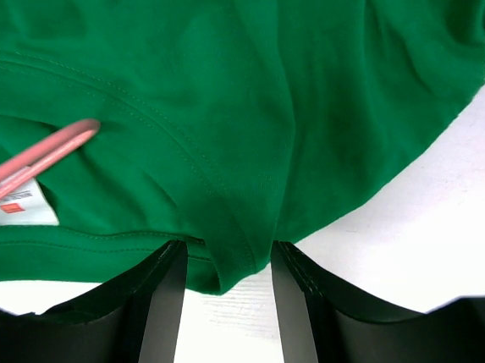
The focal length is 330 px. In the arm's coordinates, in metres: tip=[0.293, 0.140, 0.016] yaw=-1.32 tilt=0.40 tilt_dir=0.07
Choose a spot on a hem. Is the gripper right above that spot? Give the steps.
Hem: at (223, 261)
Where the gripper would land: (227, 245)
Offset right in the picture: about -0.002 m
Offset up in the picture: about -0.009 m
Picture right, in the arm's axes = (cos(yaw), sin(yaw)) = (cos(-1.32), sin(-1.32)) = (0.248, -0.969)
Picture up, in the arm's axes = (-sin(yaw), cos(yaw)) = (0.969, 0.248)
Move = offset right * picture right + offset up * picture up = -0.002 * (0.248, -0.969) + (-0.009) * (0.969, 0.248) = (-0.009, 0.000) m
Target = tip + move = (0.293, 0.140) + (-0.009, 0.000) = (0.284, 0.140) m
Distance to move = sqrt((-0.009)^2 + 0.000^2) = 0.009 m
Lined up (within 0.02 m)? 0.009 < 0.02, so yes
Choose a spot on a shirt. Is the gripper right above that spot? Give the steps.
Shirt: at (256, 102)
Where the gripper would land: (227, 245)
Offset right in the picture: about 0.013 m
Offset up in the picture: about 0.062 m
Picture right, in the arm's axes = (cos(yaw), sin(yaw)) = (cos(-1.32), sin(-1.32)) = (0.248, -0.969)
Picture up, in the arm's axes = (-sin(yaw), cos(yaw)) = (0.969, 0.248)
Move = offset right * picture right + offset up * picture up = 0.013 * (0.248, -0.969) + 0.062 * (0.969, 0.248) = (0.063, 0.003) m
Target = tip + move = (0.293, 0.140) + (0.063, 0.003) = (0.356, 0.143) m
Distance to move = sqrt(0.063^2 + 0.003^2) = 0.063 m
Lined up (within 0.02 m)? 0.063 >= 0.02, so no
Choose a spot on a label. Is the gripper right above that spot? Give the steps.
Label: at (12, 204)
Where the gripper would land: (227, 245)
Offset right in the picture: about -0.094 m
Offset up in the picture: about 0.021 m
Picture right, in the arm's axes = (cos(yaw), sin(yaw)) = (cos(-1.32), sin(-1.32)) = (0.248, -0.969)
Picture up, in the arm's axes = (-sin(yaw), cos(yaw)) = (0.969, 0.248)
Move = offset right * picture right + offset up * picture up = -0.094 * (0.248, -0.969) + 0.021 * (0.969, 0.248) = (-0.003, 0.096) m
Target = tip + move = (0.293, 0.140) + (-0.003, 0.096) = (0.290, 0.236) m
Distance to move = sqrt((-0.003)^2 + 0.096^2) = 0.096 m
Lined up (within 0.02 m)? 0.096 >= 0.02, so no
